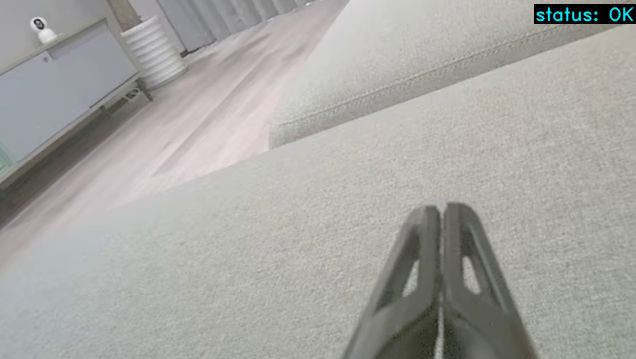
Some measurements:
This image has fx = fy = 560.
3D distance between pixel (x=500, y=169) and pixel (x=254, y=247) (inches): 6.4
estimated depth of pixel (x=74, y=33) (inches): 118.7
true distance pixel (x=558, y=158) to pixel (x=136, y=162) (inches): 87.3
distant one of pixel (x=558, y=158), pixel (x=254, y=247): pixel (x=254, y=247)
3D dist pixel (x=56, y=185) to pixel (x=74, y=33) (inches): 33.0
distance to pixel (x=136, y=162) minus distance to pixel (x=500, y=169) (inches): 80.6
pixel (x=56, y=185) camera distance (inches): 103.4
